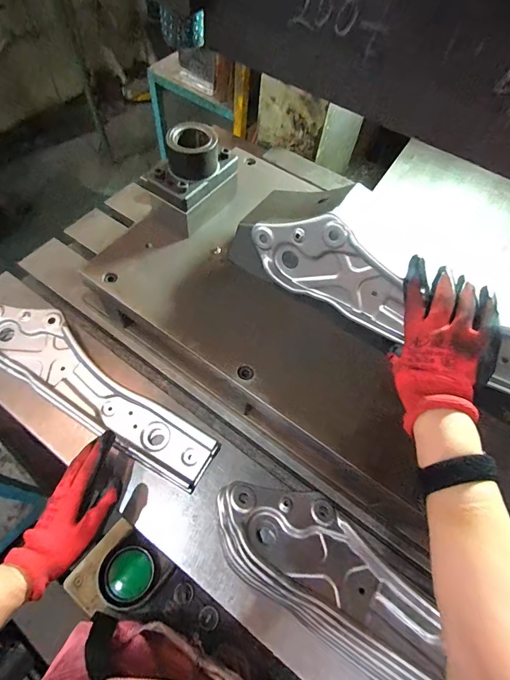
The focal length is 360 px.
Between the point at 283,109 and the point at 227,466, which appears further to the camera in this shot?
the point at 283,109

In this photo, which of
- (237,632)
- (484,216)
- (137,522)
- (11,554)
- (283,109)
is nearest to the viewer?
(11,554)

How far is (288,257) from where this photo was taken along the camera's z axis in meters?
0.488

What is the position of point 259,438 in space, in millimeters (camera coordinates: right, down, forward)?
(7, 152, 561)

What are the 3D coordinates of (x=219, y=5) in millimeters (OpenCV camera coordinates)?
(-26, -243, 261)

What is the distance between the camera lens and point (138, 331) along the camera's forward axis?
0.587 m

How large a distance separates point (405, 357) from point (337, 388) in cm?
13.9

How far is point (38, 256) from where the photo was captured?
2.301ft

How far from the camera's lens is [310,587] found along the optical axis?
0.397m

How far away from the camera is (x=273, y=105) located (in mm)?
833

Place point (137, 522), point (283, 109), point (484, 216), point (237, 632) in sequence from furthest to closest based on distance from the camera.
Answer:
1. point (484, 216)
2. point (283, 109)
3. point (237, 632)
4. point (137, 522)

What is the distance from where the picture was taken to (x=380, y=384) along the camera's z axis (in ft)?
1.569

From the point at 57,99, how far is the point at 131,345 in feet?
7.702

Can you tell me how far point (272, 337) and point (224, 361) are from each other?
3.14 inches

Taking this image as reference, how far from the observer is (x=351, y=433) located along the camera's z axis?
1.569 feet

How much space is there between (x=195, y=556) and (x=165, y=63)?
1.494 meters

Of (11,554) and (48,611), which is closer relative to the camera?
(11,554)

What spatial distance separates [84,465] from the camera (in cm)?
43.6

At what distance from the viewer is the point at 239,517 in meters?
0.415

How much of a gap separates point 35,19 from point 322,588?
261.1 cm

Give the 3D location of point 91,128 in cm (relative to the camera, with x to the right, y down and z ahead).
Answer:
(-103.5, -134.2, 226.3)

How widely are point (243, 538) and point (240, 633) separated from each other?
0.868 feet
